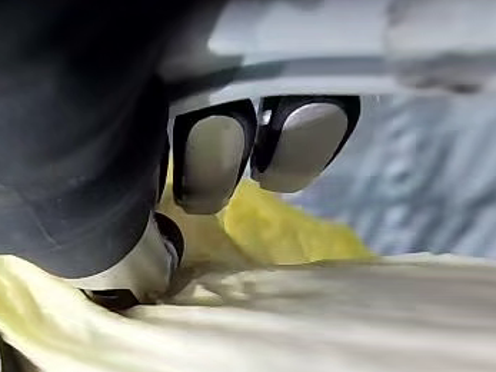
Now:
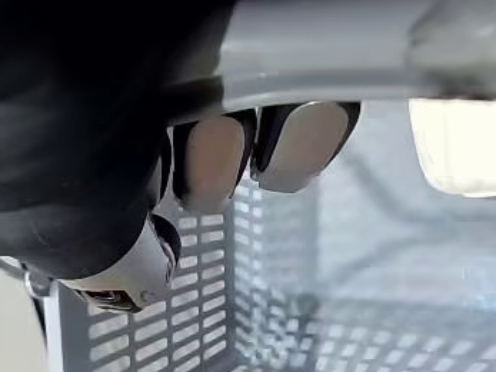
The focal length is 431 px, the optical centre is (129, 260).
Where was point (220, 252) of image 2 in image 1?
hidden
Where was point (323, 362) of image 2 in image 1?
hidden
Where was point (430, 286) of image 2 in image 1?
hidden
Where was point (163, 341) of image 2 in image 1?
hidden
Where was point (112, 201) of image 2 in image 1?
on the gripper
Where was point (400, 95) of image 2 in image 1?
on the gripper
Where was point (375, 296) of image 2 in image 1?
hidden
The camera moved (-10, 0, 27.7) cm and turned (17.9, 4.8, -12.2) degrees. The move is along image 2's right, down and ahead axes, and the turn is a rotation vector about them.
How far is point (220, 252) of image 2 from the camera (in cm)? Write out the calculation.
Same point in image 1: hidden, so can't triangulate
Depth: about 36.9 cm
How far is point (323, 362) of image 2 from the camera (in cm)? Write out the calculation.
Same point in image 1: hidden, so can't triangulate
Depth: about 33.4 cm
